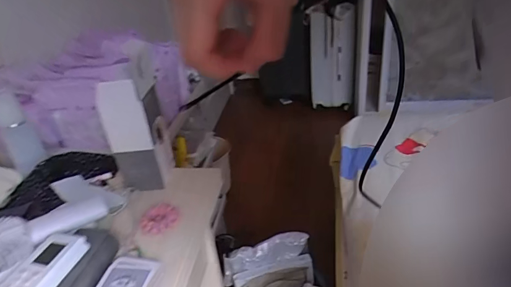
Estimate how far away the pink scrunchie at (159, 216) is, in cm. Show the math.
Edges: (140, 228), (177, 208)
True size: about 5.8 cm
Size in the image = sqrt((177 - 140)^2 + (228 - 208)^2) = 42 px
Focal length: about 370 px
Distance from the camera = focal length * true size / size in the image = 370 * 5.8 / 42 = 51.1 cm
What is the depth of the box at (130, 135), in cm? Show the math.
Edges: (118, 80), (156, 189)
True size: about 17.5 cm
Size in the image = sqrt((156 - 118)^2 + (189 - 80)^2) = 115 px
Distance from the camera = focal length * true size / size in the image = 370 * 17.5 / 115 = 56.3 cm
